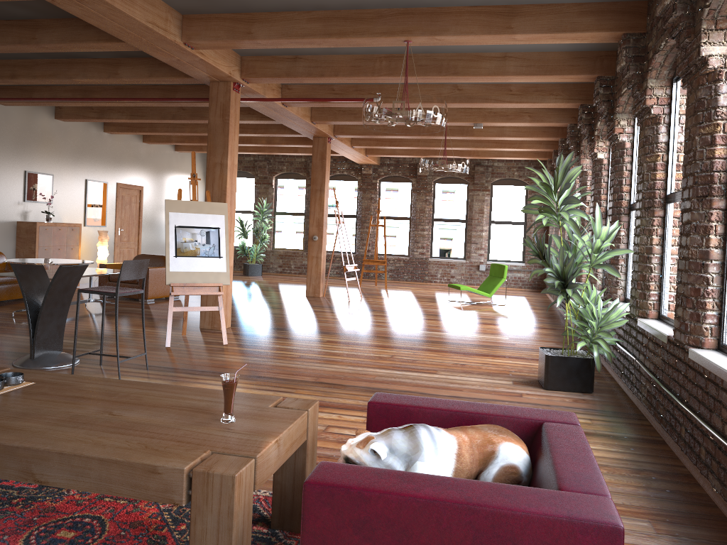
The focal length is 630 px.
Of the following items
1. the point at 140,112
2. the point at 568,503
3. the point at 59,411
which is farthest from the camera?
the point at 140,112

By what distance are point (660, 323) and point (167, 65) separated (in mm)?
6342

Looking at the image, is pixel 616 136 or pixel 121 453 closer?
pixel 121 453

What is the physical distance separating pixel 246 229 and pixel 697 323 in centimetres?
1395

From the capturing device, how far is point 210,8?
19.8 ft

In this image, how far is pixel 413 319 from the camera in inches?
378

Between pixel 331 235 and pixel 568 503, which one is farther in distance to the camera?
pixel 331 235

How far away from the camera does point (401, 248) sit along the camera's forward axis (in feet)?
55.2

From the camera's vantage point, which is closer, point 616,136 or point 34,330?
point 34,330

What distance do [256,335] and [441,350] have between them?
7.30ft

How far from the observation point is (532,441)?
8.22 feet

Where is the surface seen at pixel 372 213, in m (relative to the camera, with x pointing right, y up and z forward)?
(0.24, 0.79, 16.81)

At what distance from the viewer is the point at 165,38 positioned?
6.07 meters

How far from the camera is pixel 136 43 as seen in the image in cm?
628

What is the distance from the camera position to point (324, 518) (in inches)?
69.5

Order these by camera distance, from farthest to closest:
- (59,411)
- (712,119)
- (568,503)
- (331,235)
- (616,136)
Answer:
(331,235) → (616,136) → (712,119) → (59,411) → (568,503)

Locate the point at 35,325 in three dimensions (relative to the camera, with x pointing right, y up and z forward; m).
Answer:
(-2.88, -0.72, 5.53)

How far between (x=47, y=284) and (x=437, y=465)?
485 centimetres

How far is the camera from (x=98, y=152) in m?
12.9

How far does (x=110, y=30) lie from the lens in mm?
5880

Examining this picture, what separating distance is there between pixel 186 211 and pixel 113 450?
515cm

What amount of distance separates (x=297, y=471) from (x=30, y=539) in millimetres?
1085

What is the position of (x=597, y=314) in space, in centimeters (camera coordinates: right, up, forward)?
(207, -62, 557)
